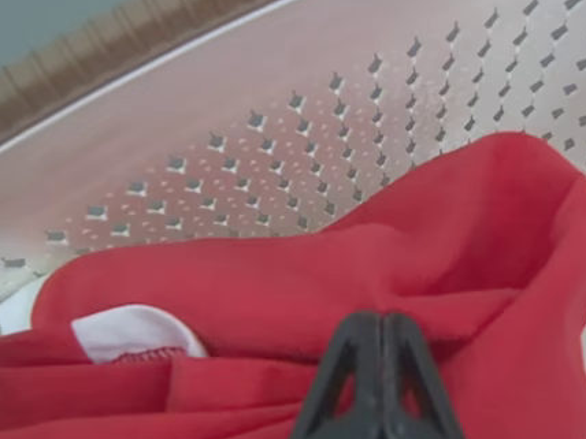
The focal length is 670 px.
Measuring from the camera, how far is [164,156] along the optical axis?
210mm

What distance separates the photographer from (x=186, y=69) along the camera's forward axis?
0.185 metres

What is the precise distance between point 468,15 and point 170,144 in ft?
0.326

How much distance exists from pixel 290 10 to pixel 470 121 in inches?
3.96

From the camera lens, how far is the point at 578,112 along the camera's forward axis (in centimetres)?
24.1

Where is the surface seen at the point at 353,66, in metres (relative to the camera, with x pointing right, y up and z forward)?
(0.020, 0.047, 0.212)

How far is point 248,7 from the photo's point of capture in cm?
17.7

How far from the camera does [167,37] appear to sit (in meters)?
0.173

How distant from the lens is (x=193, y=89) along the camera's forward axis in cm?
19.4

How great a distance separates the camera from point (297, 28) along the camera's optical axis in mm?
190

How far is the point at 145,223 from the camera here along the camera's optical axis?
23.3cm

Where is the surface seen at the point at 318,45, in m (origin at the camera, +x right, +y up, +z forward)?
(0.008, 0.049, 0.199)

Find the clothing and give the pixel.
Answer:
(483, 240)
